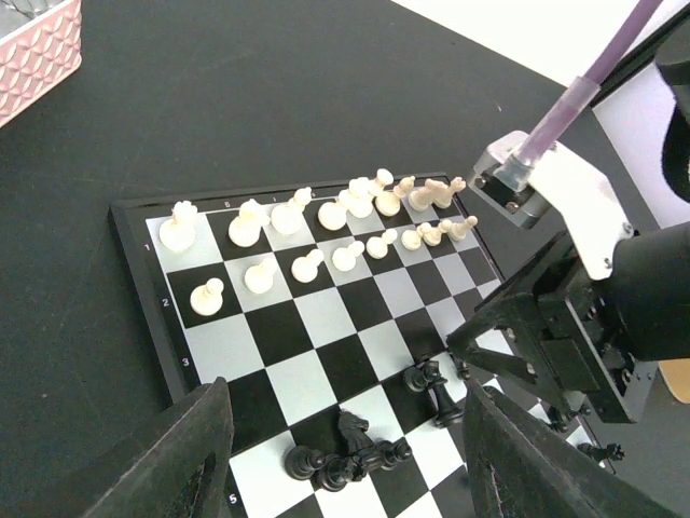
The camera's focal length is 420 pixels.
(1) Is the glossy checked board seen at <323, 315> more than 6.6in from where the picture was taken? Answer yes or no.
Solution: Yes.
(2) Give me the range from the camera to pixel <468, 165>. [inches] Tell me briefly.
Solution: Close to 18in.
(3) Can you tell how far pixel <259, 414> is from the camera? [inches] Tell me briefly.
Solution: That's 8in.
